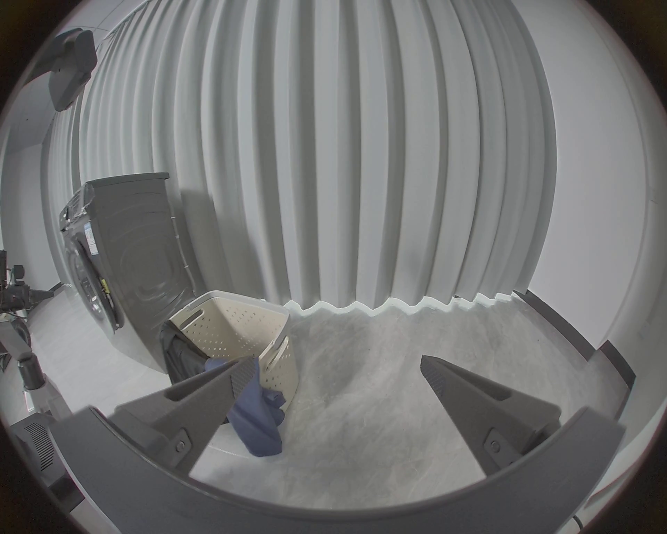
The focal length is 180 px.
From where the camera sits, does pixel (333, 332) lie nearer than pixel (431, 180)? no
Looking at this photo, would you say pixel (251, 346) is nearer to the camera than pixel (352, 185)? yes
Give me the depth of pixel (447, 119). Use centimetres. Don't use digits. sixty-four centimetres
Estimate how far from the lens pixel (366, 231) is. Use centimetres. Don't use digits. eighty-nine centimetres
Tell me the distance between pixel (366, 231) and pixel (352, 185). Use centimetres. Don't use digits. twenty-three centimetres
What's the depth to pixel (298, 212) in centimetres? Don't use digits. eighty-one centimetres
